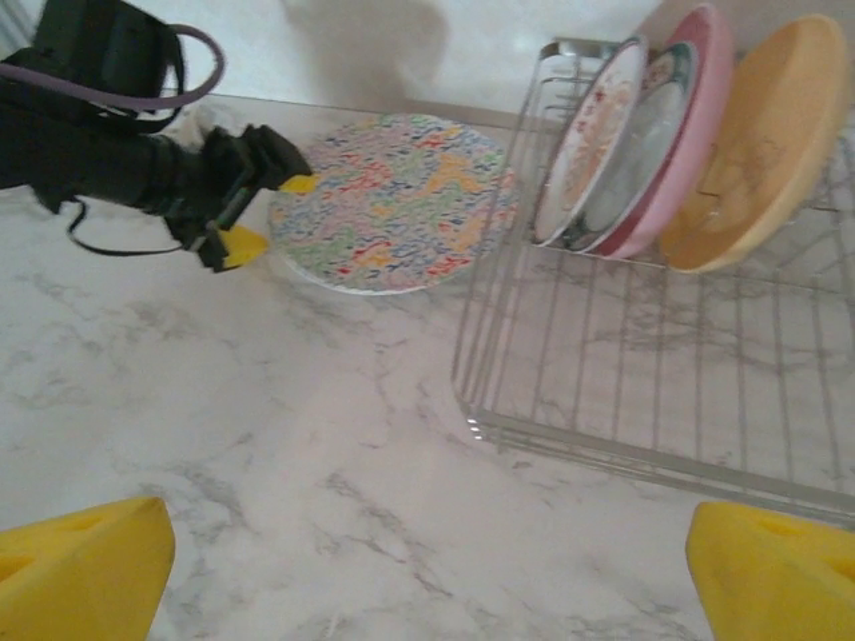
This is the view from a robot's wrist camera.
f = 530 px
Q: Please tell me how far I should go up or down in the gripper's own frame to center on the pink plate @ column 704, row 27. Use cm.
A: up: 10.9 cm
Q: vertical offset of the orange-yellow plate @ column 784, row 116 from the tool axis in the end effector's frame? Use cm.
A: up: 5.2 cm
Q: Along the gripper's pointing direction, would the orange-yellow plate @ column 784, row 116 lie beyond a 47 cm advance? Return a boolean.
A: false
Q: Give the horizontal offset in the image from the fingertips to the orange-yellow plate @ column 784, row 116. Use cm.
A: right: 24.5 cm
